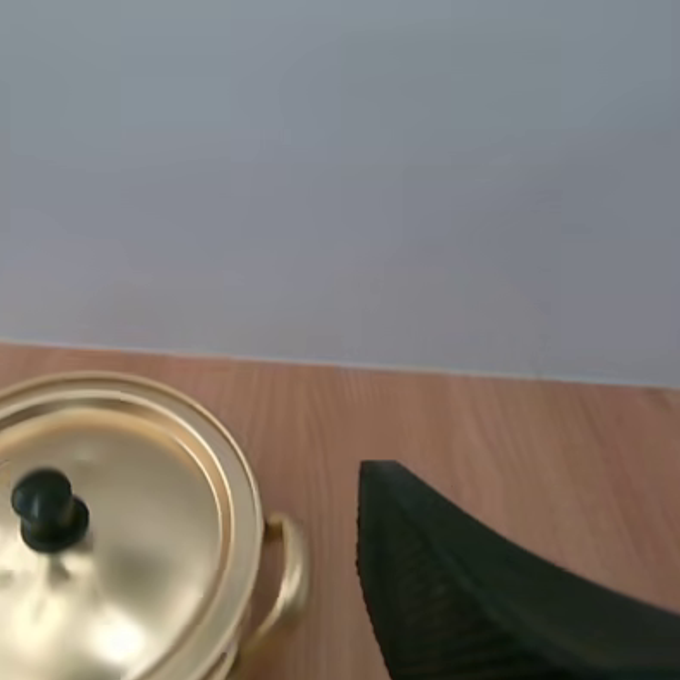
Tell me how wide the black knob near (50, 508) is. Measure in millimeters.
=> Approximately 22 millimeters.
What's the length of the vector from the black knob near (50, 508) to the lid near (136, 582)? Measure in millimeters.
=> Approximately 43 millimeters.
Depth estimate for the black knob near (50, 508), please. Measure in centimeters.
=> Approximately 24.6 centimeters.
